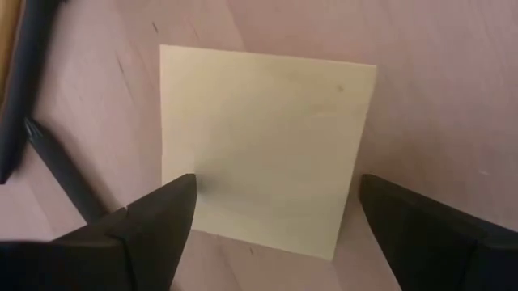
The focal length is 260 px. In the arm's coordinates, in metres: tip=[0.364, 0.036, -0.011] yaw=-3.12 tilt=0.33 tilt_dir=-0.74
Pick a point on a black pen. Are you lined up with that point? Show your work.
Black pen: at (51, 152)
Where the gripper would land: (283, 187)
Gap right in the image ≈ -0.113 m
Gap up in the image ≈ 0.011 m
Image right, in the arm's axes = (cos(yaw), sin(yaw)) = (cos(-3.12), sin(-3.12)) = (-1.000, -0.022)
Image up, in the arm's axes = (-sin(yaw), cos(yaw)) = (0.022, -1.000)
Move = gap right × image right + gap up × image up = -0.113 × (-1.000, -0.022) + 0.011 × (0.022, -1.000) = (0.113, -0.009) m
New position = tip + move = (0.364, 0.036) + (0.113, -0.009) = (0.477, 0.027) m
Length of the move = √(0.113² + (-0.009)²) = 0.113 m
Lined up (within 0.02 m)? 0.113 ≥ 0.02, so no
